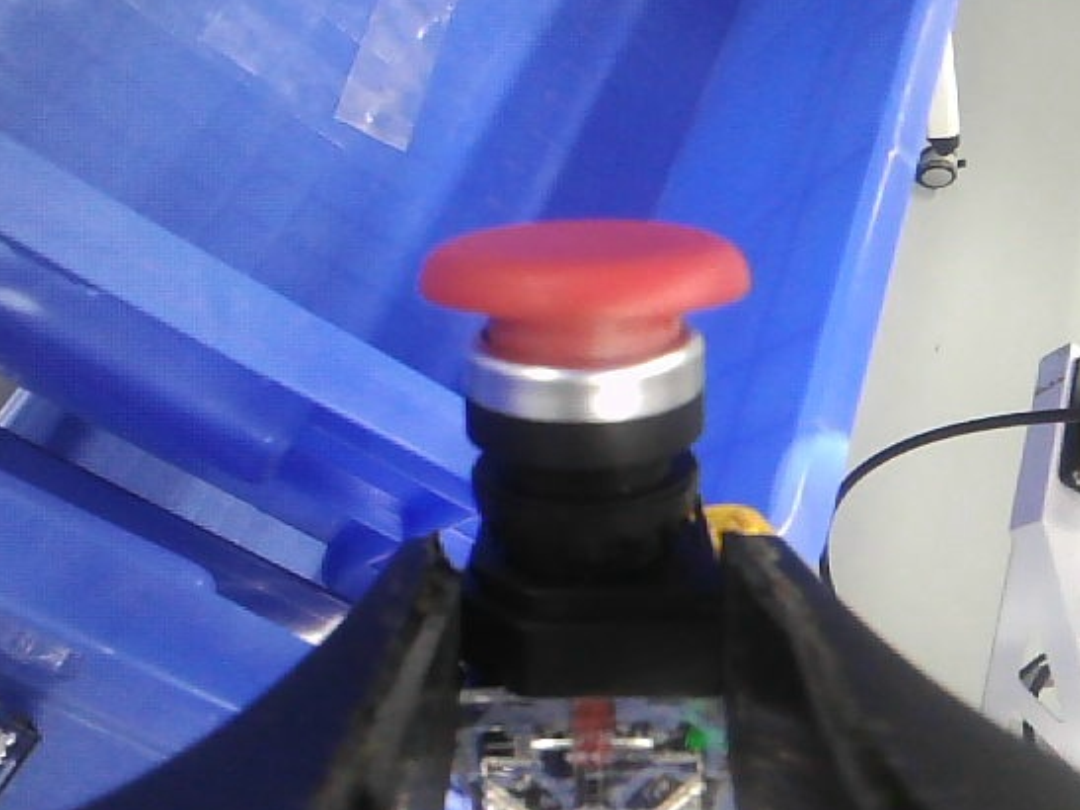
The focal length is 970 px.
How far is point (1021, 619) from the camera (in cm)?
52.3
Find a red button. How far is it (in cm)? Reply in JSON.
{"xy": [577, 293], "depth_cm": 9.6}
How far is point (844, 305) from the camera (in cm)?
24.5
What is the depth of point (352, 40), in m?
0.40
